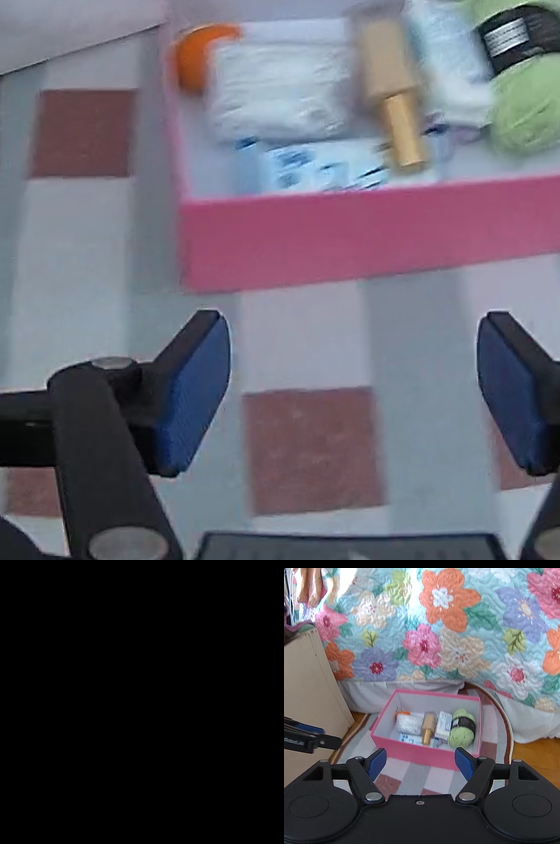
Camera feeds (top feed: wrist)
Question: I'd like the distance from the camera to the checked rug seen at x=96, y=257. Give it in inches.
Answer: Approx. 17.2 in.

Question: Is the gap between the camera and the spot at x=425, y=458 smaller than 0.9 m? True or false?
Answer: True.

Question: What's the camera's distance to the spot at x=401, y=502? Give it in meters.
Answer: Approx. 0.395 m.

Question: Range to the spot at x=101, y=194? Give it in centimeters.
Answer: Approx. 45.4 cm.

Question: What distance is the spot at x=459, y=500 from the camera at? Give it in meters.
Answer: Approx. 0.397 m.

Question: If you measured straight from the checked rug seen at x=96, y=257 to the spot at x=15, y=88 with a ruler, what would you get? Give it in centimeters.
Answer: Approx. 14.2 cm.

